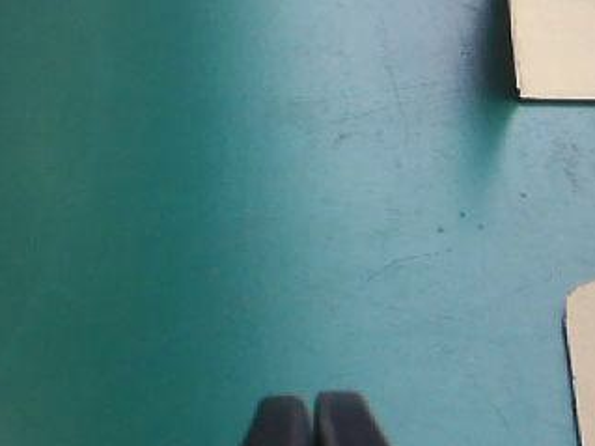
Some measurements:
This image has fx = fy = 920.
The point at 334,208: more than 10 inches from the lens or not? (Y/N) Y
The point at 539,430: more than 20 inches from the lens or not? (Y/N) N
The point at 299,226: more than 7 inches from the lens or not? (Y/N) Y
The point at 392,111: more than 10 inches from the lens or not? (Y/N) Y
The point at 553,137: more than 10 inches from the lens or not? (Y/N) Y
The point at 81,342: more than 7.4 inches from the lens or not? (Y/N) Y
